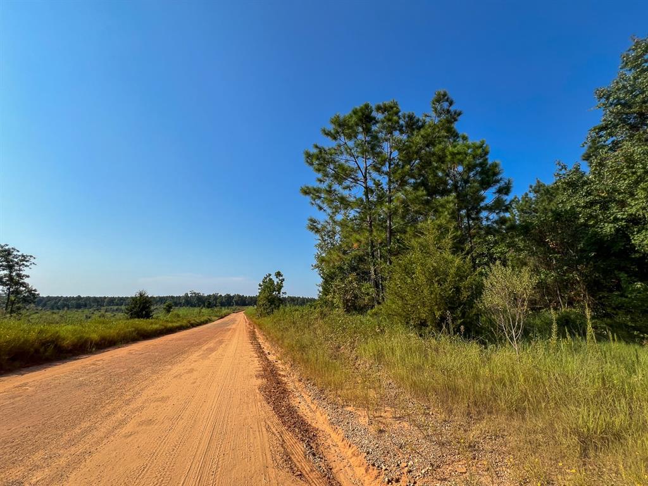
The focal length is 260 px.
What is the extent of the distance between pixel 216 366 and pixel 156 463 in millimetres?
5933

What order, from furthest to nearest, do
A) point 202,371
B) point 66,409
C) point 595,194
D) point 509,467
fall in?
point 595,194, point 202,371, point 66,409, point 509,467

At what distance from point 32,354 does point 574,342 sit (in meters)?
16.7

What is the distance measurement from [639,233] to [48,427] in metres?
17.9

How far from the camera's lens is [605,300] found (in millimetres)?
13469

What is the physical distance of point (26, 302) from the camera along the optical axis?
3431 centimetres

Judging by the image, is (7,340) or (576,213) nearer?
(7,340)

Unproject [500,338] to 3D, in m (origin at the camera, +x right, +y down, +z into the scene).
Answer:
(5.47, 2.96, 8.10)

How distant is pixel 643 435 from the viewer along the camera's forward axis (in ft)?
8.61

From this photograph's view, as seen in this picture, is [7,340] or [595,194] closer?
[7,340]

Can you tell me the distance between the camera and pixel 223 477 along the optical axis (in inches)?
107

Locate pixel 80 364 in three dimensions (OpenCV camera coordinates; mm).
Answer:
(-8071, 4020, 8695)

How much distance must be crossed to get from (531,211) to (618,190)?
39.8 feet

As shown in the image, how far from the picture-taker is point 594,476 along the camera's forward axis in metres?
2.24

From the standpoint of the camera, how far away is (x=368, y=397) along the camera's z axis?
4609 mm

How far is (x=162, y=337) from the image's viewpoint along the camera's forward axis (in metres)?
19.5

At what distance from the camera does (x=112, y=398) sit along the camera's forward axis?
5.24 meters

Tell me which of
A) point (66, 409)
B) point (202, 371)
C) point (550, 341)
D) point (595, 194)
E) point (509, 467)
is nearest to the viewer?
point (509, 467)

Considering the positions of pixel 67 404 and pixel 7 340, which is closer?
pixel 67 404

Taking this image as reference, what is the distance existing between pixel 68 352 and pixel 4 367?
9.89 ft

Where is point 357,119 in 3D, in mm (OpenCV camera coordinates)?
(1841, -6729, 14258)

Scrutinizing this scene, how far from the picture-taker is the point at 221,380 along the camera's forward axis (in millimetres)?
6707

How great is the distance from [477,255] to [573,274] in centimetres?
470
